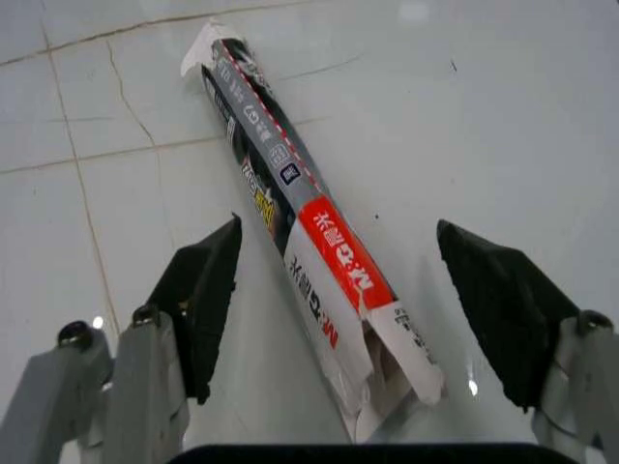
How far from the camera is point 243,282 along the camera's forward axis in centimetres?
14.1

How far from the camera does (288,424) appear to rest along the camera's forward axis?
112 millimetres

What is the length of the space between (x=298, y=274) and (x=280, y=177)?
0.100 feet

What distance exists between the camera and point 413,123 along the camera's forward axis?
0.18 metres

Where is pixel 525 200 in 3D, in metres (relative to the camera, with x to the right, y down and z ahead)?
(0.102, -0.011, 0.146)

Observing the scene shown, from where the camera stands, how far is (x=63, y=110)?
219 mm

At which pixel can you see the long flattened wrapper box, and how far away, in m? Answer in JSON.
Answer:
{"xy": [300, 233], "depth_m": 0.116}

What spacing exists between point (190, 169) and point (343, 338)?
0.400ft

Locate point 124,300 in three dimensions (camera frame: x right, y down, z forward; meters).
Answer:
(-0.084, 0.024, 0.142)

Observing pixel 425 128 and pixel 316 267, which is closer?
pixel 316 267

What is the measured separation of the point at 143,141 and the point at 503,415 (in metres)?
0.21

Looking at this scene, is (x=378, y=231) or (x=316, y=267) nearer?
(x=316, y=267)

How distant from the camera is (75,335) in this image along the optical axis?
2.90 inches

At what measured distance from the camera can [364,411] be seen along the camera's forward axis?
0.10 meters

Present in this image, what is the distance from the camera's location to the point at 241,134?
15.1 cm

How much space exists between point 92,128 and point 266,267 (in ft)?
0.50

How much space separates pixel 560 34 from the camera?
201 millimetres

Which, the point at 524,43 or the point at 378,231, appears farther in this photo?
the point at 524,43
